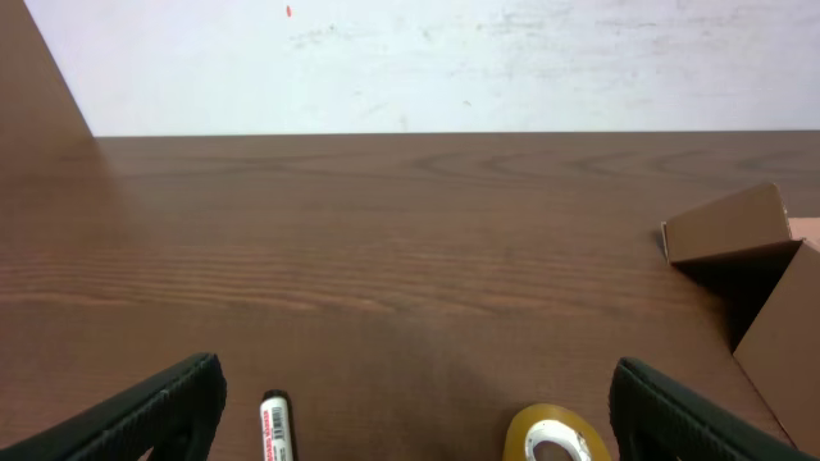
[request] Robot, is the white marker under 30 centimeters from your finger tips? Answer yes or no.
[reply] Yes
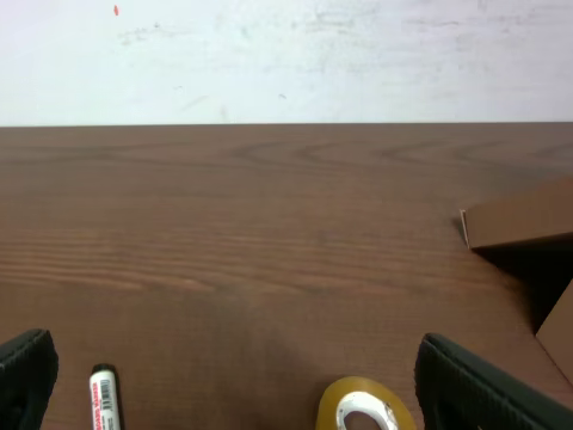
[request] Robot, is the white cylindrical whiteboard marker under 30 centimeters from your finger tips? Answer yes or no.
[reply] Yes
